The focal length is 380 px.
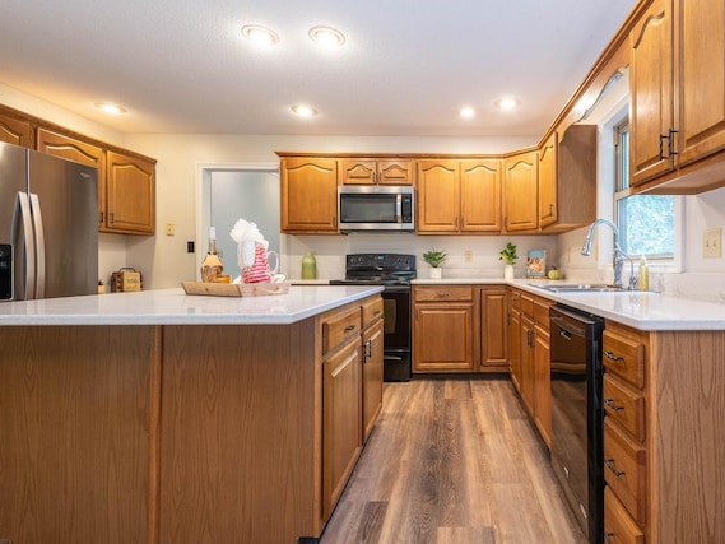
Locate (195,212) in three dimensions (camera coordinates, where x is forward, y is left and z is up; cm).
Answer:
(408, 174, 63)

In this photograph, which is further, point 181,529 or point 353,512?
point 353,512

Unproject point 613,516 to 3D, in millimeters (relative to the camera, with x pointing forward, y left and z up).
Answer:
(1152, -783, -762)

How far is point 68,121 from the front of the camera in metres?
3.48

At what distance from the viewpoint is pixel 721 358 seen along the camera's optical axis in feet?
3.14

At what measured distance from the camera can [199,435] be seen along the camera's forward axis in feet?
4.21

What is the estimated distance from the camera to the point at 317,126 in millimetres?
3779

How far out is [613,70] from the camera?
180cm

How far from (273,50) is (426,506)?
105 inches

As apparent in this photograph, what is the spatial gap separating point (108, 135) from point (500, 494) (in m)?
4.52

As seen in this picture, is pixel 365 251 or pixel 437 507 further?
pixel 365 251

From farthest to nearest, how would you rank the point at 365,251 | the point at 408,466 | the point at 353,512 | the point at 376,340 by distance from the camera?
the point at 365,251, the point at 376,340, the point at 408,466, the point at 353,512

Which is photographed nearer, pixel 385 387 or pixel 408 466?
pixel 408 466

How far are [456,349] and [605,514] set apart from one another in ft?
7.11

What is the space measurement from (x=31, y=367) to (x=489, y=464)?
1.96 m

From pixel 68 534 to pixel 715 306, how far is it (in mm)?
2310

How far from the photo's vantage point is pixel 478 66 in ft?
8.42

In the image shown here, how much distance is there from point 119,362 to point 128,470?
35 cm

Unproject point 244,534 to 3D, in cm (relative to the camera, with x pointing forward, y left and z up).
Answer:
(128, 39, -87)

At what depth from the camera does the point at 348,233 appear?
3980 millimetres

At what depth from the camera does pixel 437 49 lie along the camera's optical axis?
7.77 feet

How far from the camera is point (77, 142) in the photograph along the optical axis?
10.3 ft

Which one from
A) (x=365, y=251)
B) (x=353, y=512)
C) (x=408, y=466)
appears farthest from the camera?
(x=365, y=251)
